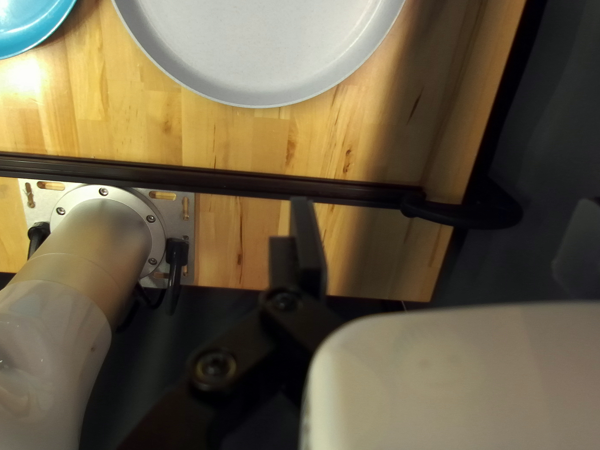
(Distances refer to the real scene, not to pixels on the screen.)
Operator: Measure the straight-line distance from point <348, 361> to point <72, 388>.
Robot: 0.272 metres.
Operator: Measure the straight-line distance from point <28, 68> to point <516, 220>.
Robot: 0.495 metres.
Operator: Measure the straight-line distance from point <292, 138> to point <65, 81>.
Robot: 0.224 metres.
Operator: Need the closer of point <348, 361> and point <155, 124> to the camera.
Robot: Point <348, 361>.
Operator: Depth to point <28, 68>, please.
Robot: 0.391 metres.
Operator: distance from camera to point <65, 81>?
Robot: 0.399 metres.
